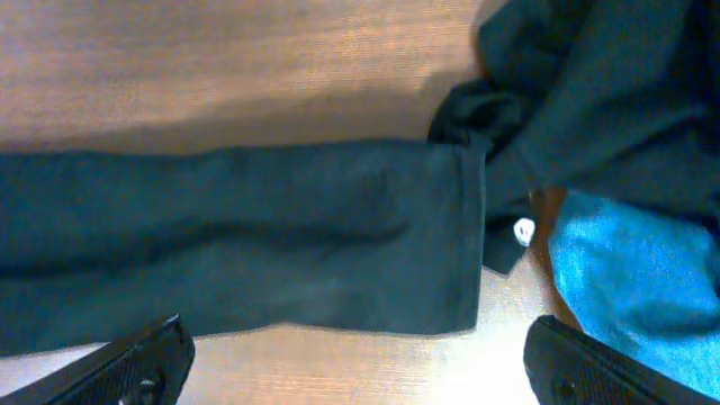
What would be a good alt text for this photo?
Dark cloth lies spread out beside a bright blue piece of fabric, with black gripper tips at the bottom edge.

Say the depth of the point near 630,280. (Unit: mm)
Around 216 millimeters.

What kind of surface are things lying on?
A brown, wood-like surface

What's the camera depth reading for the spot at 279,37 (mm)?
The camera is 286 millimeters from the spot at 279,37.

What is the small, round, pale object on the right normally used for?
Fastening clothing

